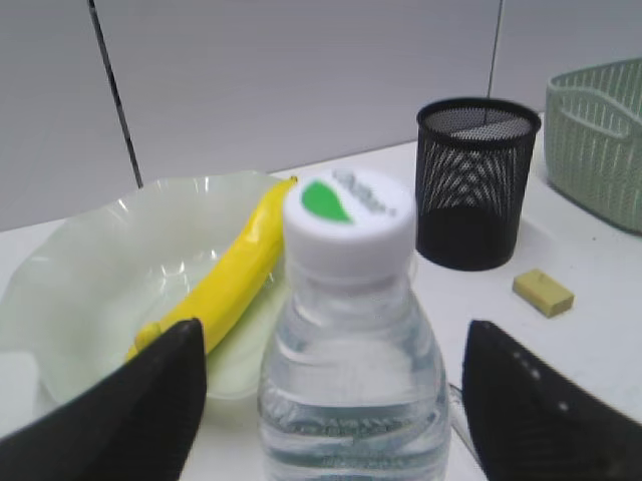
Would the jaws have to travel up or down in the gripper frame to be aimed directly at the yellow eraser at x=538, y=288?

Shift down.

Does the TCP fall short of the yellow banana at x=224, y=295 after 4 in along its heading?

Yes.

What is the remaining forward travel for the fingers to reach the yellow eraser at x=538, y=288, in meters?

That'd be 0.184 m.

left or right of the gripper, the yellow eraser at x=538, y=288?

For the yellow eraser at x=538, y=288, it's right.

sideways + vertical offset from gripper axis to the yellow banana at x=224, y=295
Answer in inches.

The gripper should go 2.4 in left and 2.9 in down.

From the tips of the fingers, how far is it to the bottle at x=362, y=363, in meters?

The bottle at x=362, y=363 is 0.009 m away.

